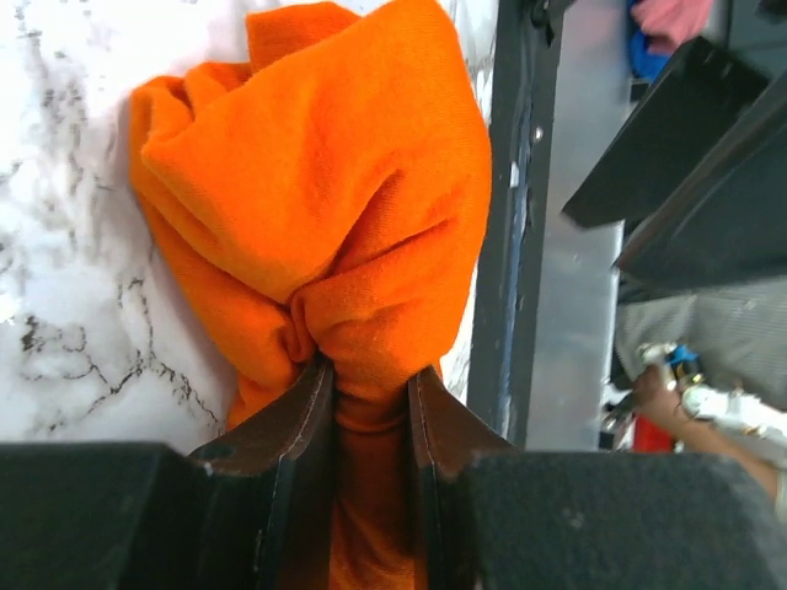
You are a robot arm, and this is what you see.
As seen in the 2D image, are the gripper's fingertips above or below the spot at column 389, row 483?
Above.
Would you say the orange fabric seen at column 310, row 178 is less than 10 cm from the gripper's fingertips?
Yes.
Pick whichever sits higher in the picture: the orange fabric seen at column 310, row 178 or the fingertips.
The orange fabric seen at column 310, row 178.
